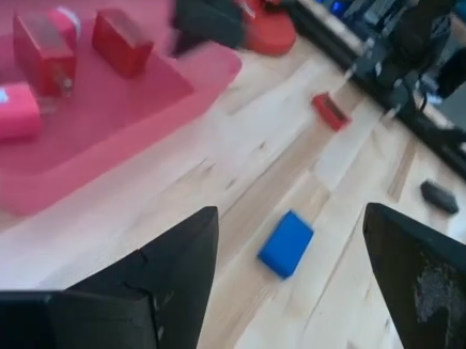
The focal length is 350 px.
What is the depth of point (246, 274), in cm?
31.2
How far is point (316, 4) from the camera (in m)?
0.807
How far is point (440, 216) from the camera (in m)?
0.540
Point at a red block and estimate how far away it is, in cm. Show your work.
Position in the image: (123, 45)
Opposite edges: (104, 57), (137, 25)
Span in the image = sqrt((137 - 104)^2 + (57 - 25)^2) = 46 px
True span ≈ 5.0 cm
Depth = focal length * true span / span in the image = 350 * 5.0 / 46 = 38.0 cm
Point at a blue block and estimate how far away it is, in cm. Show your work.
Position in the image: (281, 252)
Opposite edges: (271, 234), (302, 254)
Span in the image = sqrt((302 - 271)^2 + (254 - 234)^2) = 37 px
True span ≈ 3.7 cm
Depth = focal length * true span / span in the image = 350 * 3.7 / 37 = 35.0 cm
